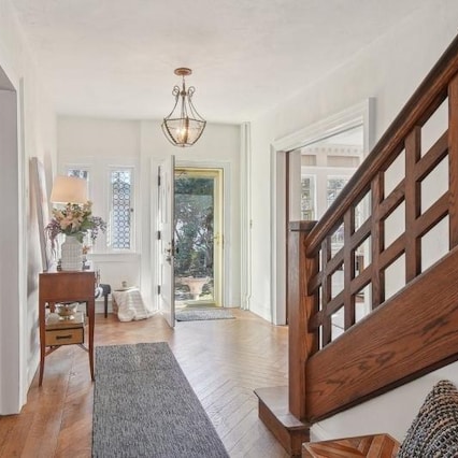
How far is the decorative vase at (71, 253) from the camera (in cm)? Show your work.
Opposite edges: (71, 236), (71, 271)
True size ≈ 29.0 cm
Apparent size = 271 - 236 = 35 px
Focal length ≈ 420 px
Depth = focal length × true size / apparent size = 420 × 29.0 / 35 = 348.0 cm
